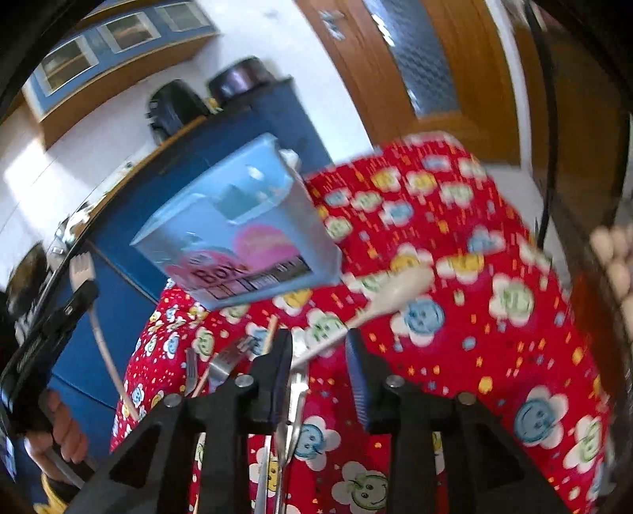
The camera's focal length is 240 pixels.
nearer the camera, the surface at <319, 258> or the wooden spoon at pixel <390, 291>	the wooden spoon at pixel <390, 291>
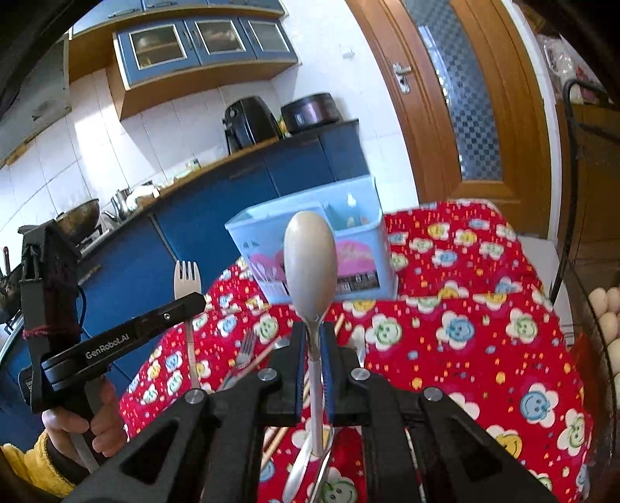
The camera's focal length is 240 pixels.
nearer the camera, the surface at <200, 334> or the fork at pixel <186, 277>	the fork at pixel <186, 277>
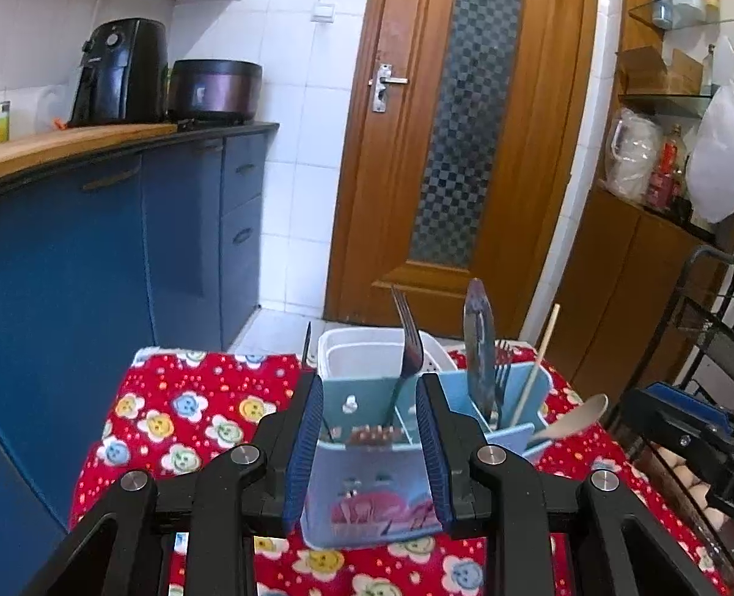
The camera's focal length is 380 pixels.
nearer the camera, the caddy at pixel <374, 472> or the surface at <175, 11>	the caddy at pixel <374, 472>
